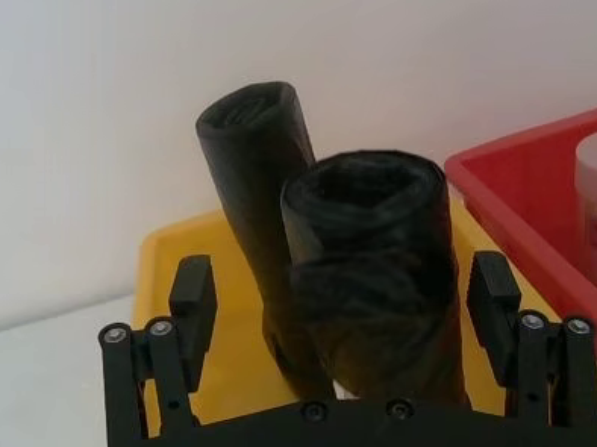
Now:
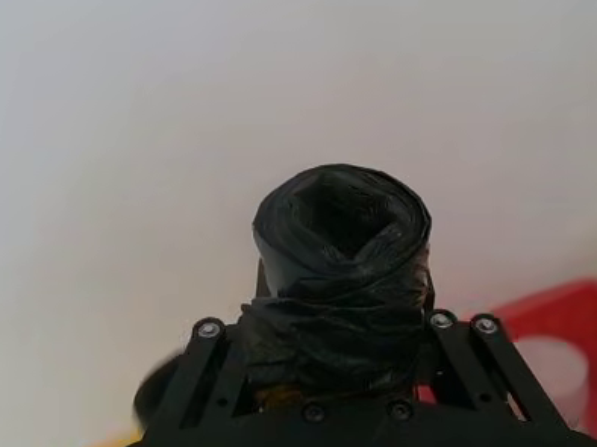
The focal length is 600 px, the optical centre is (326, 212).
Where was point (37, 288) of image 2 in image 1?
[111, 70]
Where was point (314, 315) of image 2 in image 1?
moved
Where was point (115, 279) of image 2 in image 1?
[187, 66]
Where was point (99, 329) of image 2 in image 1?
[171, 118]
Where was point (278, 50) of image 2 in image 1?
out of view
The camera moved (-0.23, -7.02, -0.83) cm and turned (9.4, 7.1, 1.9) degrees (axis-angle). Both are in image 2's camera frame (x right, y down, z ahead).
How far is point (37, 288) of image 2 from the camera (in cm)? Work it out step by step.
In image 1: (111, 70)
Lens distortion: small
With the camera's turn undone = (111, 70) rotated by (-9.4, -7.1, -1.9) degrees = (26, 175)
Parallax in y = 175 - 288 = -113 px
Pixels from centre = 175 - 212 = -37 px
Depth = (focal length * move down - pixels from centre * move ahead) / parallax = (600 * (-7.02) - (-37) * (-0.83)) / (-113) = (-4212 - 30.71) / (-113) = -4242.71 / (-113) = 37.5 cm
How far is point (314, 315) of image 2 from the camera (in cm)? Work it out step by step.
In image 1: it moved, so can't triangulate
Estimated depth: about 13.7 cm
